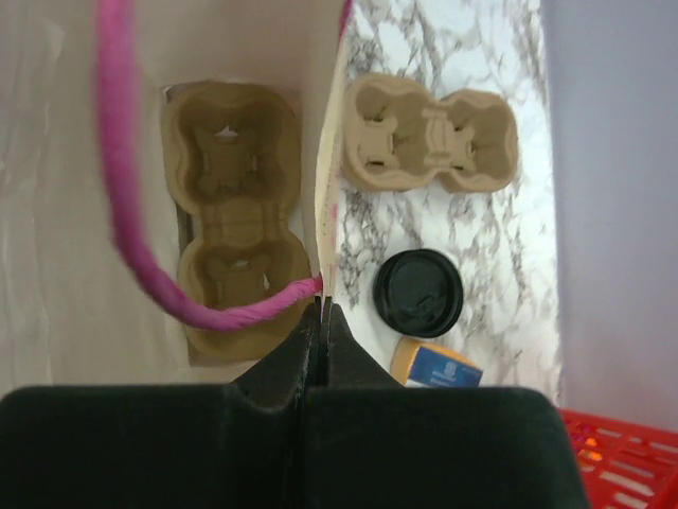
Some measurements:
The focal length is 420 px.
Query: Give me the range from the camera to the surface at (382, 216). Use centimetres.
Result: 45.9 cm from the camera.
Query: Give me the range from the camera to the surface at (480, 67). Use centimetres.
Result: 51.9 cm from the camera.
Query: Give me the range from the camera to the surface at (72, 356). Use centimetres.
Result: 33.3 cm from the camera.
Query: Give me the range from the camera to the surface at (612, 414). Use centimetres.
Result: 54.1 cm from the camera.
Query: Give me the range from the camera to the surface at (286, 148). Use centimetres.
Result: 33.5 cm from the camera.
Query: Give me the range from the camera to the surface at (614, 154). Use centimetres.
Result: 51.4 cm from the camera.
